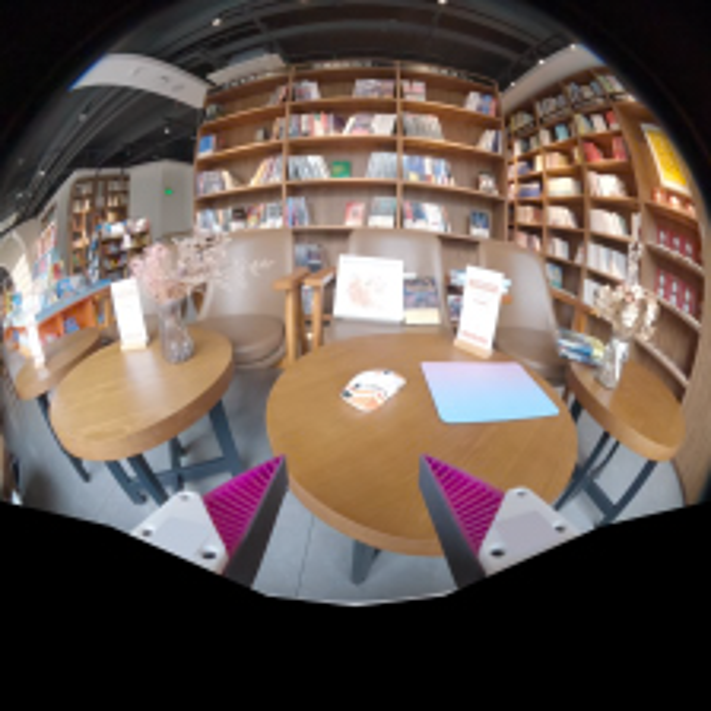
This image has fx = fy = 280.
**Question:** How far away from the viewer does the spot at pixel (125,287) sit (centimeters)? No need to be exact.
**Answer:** About 57 cm from the camera.

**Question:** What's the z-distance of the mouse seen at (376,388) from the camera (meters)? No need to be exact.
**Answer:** 0.46 m from the camera.

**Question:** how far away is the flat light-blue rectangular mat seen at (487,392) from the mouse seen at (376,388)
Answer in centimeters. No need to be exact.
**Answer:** About 23 cm apart.

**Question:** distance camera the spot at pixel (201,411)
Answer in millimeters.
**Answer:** The camera is 462 mm from the spot at pixel (201,411).

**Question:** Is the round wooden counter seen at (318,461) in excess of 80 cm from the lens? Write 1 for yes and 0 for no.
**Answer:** 0

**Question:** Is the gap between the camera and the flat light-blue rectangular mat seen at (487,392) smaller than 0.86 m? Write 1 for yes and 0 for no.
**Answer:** 1

